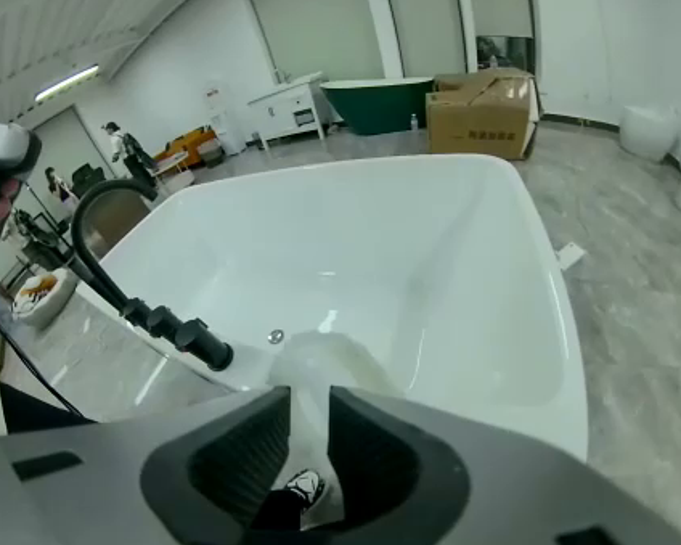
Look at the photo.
The depth of the tub @ (434, 259) is 84 cm.
The spot at (519, 365) is at a depth of 32 cm.
The image puts the spot at (257, 105) at a depth of 290 cm.
